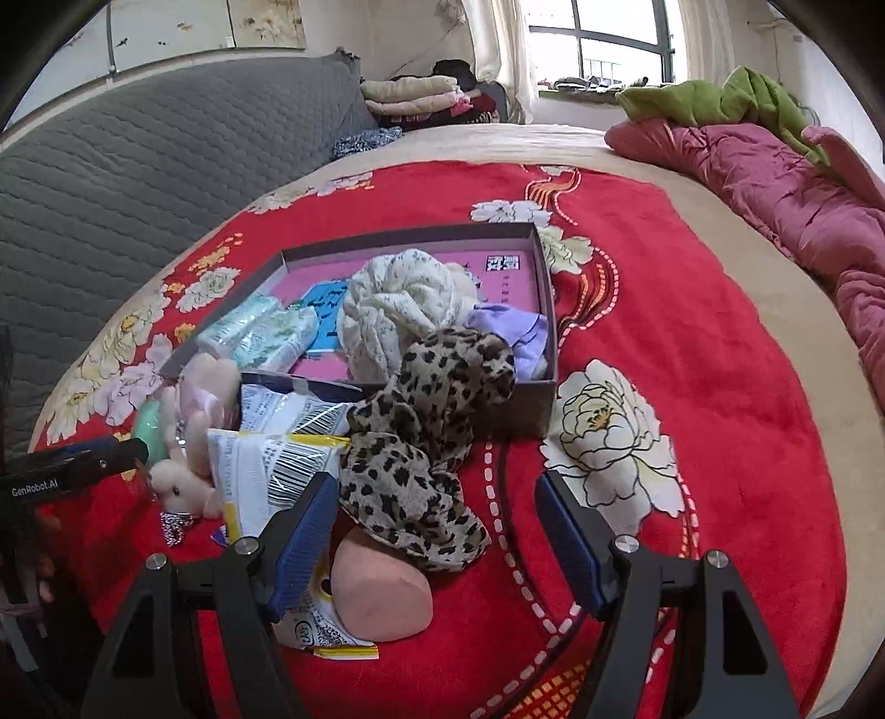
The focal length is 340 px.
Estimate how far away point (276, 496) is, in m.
0.12
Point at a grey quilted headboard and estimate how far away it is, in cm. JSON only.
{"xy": [192, 168], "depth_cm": 56.6}
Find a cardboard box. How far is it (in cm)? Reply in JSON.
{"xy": [524, 415], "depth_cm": 16.7}
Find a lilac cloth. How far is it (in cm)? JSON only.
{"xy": [524, 331], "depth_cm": 17.2}
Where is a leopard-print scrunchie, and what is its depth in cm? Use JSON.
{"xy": [413, 433], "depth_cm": 13.1}
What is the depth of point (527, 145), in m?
0.81
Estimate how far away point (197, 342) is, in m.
0.25
